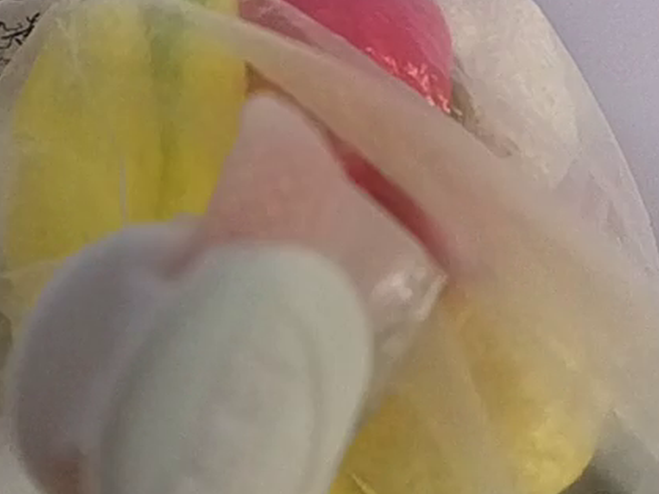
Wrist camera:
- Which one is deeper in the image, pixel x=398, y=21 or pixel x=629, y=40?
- Pixel x=629, y=40.
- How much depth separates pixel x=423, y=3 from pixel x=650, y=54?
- Approx. 28.9 cm.
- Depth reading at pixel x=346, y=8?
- Approx. 12.1 cm.
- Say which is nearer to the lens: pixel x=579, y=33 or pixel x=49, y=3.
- Pixel x=49, y=3.
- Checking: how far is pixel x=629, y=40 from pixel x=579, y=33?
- Approx. 5.2 cm.
